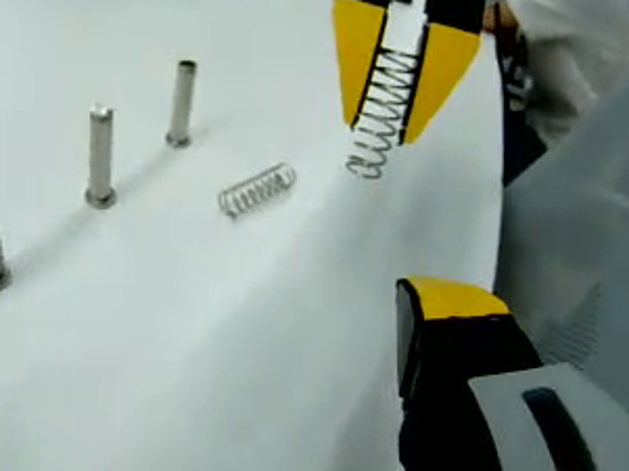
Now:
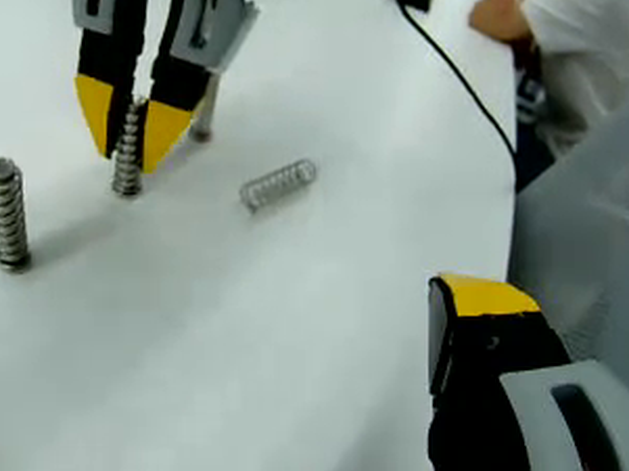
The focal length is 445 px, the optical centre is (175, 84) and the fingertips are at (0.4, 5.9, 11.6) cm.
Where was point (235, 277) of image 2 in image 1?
[216, 286]
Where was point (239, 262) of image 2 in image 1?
[220, 271]
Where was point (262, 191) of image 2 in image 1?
[241, 197]
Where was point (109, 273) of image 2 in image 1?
[89, 286]
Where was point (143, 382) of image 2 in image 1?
[125, 394]
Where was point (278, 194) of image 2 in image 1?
[257, 200]
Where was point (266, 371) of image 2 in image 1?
[249, 379]
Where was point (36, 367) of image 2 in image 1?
[19, 382]
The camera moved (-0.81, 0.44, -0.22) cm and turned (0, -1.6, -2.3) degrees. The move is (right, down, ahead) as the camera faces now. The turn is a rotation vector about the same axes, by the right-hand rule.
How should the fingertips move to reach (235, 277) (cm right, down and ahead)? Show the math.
In image 1: (216, 286)
Lens distortion: too large to triangulate
Estimated depth ≈ 19.9 cm
Right of the camera ≈ 2.9 cm
Down from the camera ≈ 9.3 cm
From the fingertips = (right, down, depth) − fingertips = (2.9, 9.3, 19.9) − (0.4, 5.9, 11.6) = (2.5, 3.4, 8.3) cm
Between the fingers? no
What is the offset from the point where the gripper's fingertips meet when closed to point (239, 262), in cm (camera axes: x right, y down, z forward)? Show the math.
In image 1: (220, 271)
Lens distortion: too large to triangulate
Estimated depth ≈ 20.8 cm
Right of the camera ≈ 3.2 cm
Down from the camera ≈ 8.9 cm
From the fingertips = (right, down, depth) − fingertips = (3.2, 8.9, 20.8) − (0.4, 5.9, 11.6) = (2.8, 3.0, 9.2) cm
Between the fingers? no
